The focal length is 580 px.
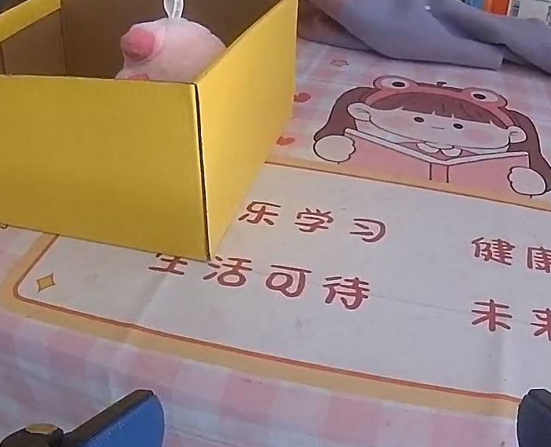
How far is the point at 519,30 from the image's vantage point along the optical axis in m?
0.62

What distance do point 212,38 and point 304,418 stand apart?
24.2 centimetres

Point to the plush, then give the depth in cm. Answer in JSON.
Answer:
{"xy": [169, 49], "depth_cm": 35.2}

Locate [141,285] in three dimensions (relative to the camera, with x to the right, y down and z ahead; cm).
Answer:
(-8.0, 3.6, 34.2)

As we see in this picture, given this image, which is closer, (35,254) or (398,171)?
(35,254)

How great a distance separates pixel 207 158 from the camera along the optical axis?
32.4cm

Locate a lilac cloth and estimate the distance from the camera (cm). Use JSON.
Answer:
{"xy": [436, 26], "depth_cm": 62.4}

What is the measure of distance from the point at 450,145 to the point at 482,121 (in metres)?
0.07

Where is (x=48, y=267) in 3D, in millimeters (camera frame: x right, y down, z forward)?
(-145, 26, 354)

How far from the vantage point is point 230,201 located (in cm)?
37.8

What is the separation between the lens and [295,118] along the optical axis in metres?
0.52

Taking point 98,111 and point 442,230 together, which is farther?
point 442,230

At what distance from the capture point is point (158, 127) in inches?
12.13

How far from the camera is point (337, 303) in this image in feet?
1.08

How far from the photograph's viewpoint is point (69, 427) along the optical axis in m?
0.33

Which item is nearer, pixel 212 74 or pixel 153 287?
pixel 212 74

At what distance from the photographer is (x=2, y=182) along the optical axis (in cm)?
36.4

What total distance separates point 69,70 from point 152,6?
0.12 meters

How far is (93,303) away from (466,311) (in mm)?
217
